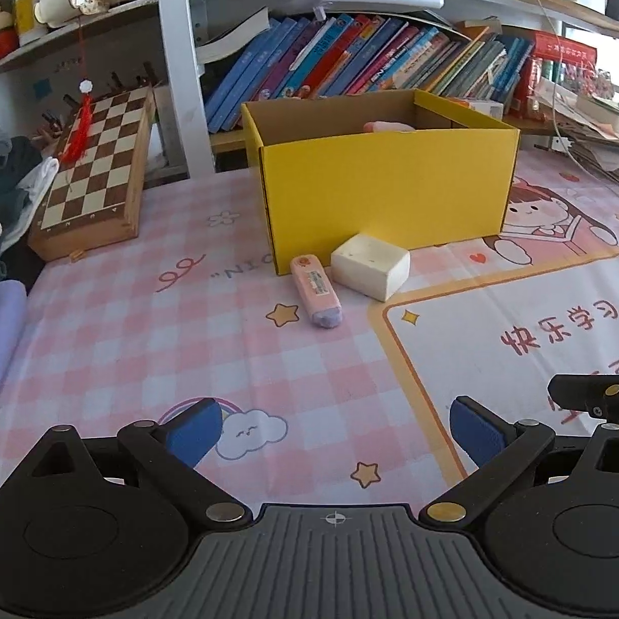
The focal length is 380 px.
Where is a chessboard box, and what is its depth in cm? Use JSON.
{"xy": [92, 172], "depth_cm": 37.7}
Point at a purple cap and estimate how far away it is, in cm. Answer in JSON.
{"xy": [314, 289], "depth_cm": 28.3}
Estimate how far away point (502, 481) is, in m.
0.07
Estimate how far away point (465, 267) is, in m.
0.33
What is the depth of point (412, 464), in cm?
19.5
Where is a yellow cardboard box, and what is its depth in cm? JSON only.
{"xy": [382, 184], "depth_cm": 29.2}
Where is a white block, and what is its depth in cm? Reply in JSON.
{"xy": [371, 264], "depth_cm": 28.7}
